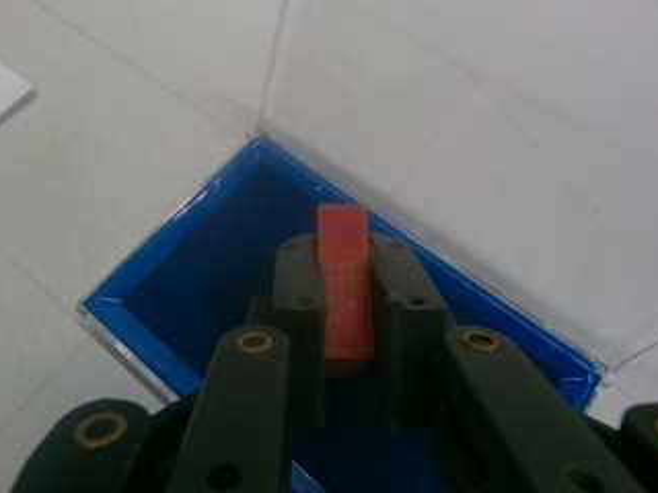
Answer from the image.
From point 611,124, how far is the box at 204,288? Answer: 17.4 cm
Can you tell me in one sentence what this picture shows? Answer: A dark gripper is holding a small red block over an open blue box with clear edges on a pale surface.
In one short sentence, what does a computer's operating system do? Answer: It manages the computer's hardware and lets other programs run.
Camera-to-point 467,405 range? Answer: Its depth is about 6.2 cm.
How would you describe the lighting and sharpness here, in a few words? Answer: Dim and slightly soft or grainy.
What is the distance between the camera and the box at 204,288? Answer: Roughly 13.6 cm from the viewpoint.
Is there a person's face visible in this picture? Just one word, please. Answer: No
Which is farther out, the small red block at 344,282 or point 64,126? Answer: point 64,126
